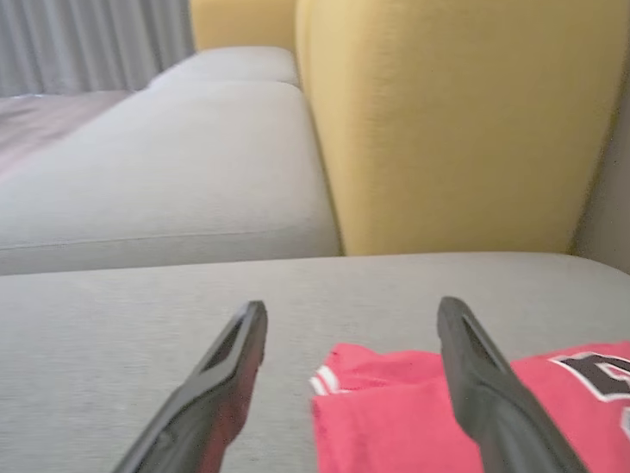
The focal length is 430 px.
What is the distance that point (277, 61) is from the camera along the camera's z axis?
6.745 feet

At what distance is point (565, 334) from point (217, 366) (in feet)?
1.019

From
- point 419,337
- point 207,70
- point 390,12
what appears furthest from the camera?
point 207,70

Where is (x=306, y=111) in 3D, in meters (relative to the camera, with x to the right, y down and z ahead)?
(-0.022, -0.345, 1.231)

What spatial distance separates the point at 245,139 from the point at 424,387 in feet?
2.312

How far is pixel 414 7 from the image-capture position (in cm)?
43.2

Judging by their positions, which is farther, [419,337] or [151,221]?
[151,221]

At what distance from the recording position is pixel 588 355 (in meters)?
0.237

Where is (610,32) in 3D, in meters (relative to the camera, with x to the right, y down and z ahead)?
(0.309, -0.214, 0.437)

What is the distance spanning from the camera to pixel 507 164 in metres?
0.488

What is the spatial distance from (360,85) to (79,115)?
2885mm

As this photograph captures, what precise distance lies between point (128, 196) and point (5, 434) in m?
0.432

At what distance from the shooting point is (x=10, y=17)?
11.063 feet

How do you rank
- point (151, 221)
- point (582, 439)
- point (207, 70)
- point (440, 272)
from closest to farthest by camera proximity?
point (582, 439) → point (440, 272) → point (151, 221) → point (207, 70)

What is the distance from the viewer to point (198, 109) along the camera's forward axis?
1.064 meters

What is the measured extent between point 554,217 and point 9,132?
2907mm

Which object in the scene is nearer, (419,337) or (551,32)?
(419,337)

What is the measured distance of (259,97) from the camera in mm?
1233

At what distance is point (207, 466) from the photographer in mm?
71

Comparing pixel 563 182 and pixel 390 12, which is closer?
pixel 390 12

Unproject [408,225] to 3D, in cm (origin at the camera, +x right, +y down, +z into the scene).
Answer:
(11.7, -1.3, 52.8)

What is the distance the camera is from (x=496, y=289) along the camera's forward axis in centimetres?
36.9

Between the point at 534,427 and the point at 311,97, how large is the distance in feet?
4.295
